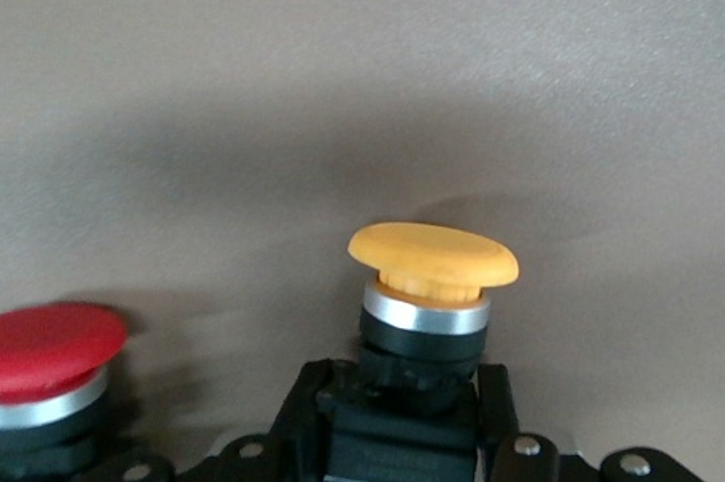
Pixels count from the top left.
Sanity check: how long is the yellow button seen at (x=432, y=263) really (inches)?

1.5in

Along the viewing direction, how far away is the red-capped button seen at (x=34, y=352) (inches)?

5.7in

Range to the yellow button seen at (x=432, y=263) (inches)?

5.3in

